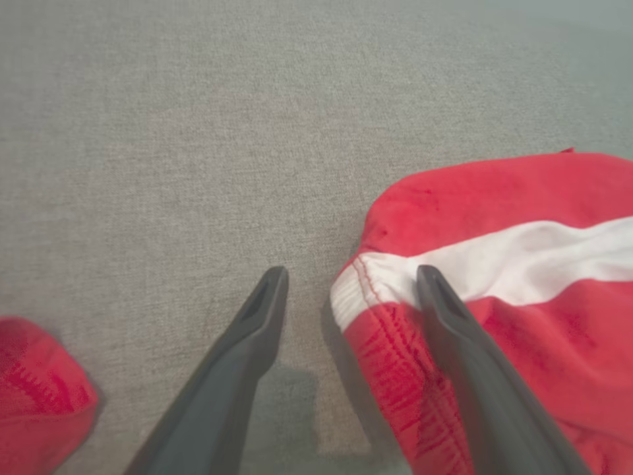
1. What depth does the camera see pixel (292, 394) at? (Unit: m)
0.123 m
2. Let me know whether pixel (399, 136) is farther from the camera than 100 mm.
yes
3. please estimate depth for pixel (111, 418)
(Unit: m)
0.113 m
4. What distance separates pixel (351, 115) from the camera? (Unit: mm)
188 mm
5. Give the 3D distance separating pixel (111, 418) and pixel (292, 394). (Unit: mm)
61 mm
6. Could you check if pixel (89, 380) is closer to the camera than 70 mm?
no
